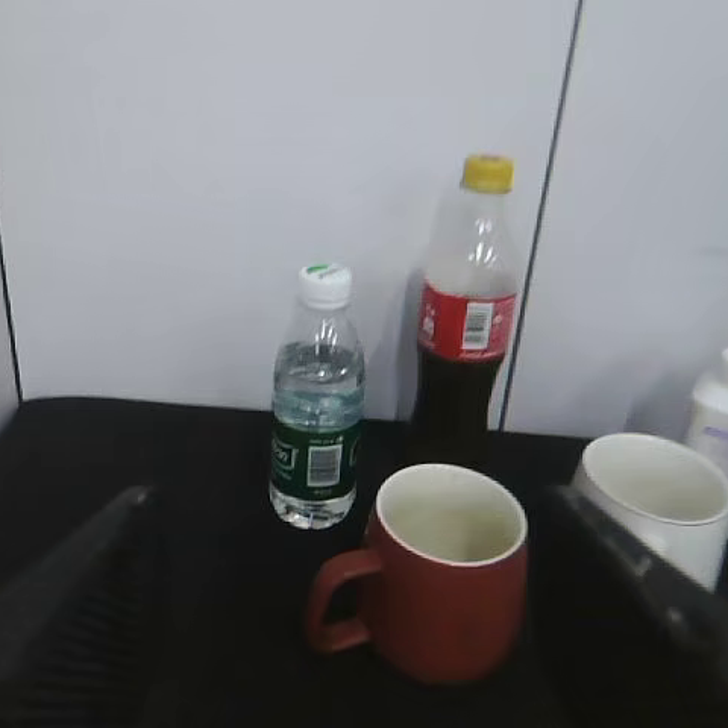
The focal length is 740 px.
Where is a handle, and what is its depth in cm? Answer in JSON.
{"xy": [340, 636], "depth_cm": 39.2}
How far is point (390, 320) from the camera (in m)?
0.578
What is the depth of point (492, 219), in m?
0.473
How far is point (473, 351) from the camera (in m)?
0.479
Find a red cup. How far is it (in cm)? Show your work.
Pixel: (442, 564)
Edges: (398, 668), (457, 467)
Span in the image = sqrt((457 - 398)^2 + (668 - 467)^2) = 209 px
Actual span: about 10.9 cm
Depth = focal length * actual span / span in the image = 740 * 10.9 / 209 = 38.6 cm
